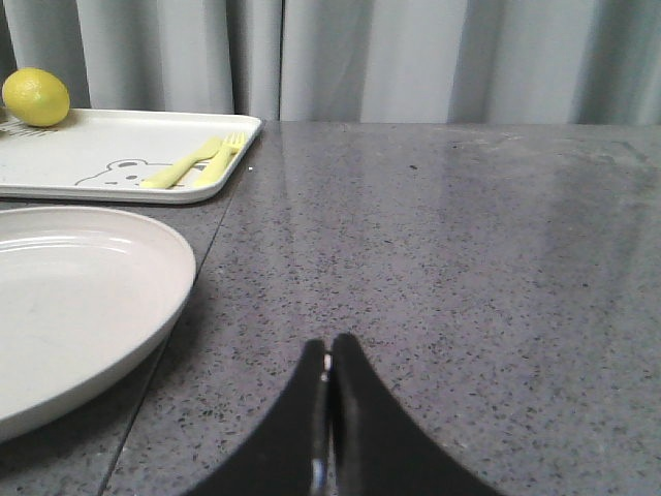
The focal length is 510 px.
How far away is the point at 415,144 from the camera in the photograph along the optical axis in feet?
1.980

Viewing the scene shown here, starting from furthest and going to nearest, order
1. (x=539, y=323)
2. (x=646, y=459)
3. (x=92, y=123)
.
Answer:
(x=92, y=123)
(x=539, y=323)
(x=646, y=459)

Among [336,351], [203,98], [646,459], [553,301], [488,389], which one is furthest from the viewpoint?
[203,98]

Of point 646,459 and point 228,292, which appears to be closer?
point 646,459

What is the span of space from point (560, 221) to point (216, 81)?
1.530ft

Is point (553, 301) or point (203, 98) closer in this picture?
point (553, 301)

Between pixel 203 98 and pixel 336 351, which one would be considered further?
pixel 203 98

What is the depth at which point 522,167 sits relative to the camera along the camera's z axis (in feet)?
1.740

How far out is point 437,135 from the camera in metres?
0.640

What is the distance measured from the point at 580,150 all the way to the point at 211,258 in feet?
1.517

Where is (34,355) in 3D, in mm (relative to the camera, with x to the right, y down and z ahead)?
(-139, 57, 244)

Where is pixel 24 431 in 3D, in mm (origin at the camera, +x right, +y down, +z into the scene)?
(-108, 70, 183)

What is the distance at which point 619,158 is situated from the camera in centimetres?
56.4

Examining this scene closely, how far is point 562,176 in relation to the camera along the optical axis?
50.8 cm

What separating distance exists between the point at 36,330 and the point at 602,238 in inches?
14.76

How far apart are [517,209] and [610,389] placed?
21.5cm

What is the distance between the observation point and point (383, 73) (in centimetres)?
69.0

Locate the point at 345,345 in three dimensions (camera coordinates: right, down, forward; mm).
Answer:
(4, 23, 108)

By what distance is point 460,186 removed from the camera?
47.4 cm

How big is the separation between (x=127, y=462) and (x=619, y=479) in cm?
18.4

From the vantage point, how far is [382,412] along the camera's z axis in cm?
8.1

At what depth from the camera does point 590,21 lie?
0.651m

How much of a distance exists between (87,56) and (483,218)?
21.63 inches
